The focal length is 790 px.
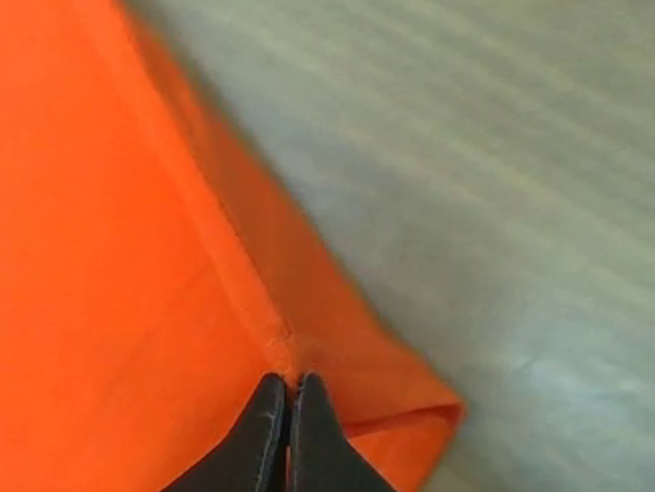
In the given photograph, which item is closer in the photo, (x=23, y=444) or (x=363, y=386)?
(x=363, y=386)

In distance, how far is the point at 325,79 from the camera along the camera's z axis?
22.4 cm

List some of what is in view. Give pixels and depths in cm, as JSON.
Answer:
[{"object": "hem", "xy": [349, 386], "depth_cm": 20.4}]

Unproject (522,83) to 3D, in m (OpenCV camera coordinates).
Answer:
(0.053, -0.044, 0.216)

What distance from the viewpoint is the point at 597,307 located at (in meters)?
0.207

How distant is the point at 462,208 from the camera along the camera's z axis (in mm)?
215

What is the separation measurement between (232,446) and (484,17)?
0.155m

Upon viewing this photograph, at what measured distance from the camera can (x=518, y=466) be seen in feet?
0.675

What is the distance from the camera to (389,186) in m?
0.218

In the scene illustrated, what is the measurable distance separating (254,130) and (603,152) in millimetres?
95

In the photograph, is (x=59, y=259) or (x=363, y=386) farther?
(x=59, y=259)

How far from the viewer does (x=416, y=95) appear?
220 millimetres

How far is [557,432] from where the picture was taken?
0.205m

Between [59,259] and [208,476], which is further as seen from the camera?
[59,259]

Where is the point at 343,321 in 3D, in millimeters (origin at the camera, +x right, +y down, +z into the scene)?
(4, 20, 211)

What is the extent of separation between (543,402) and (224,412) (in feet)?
0.284

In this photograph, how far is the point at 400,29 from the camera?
0.729 feet

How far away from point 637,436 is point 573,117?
0.085 meters
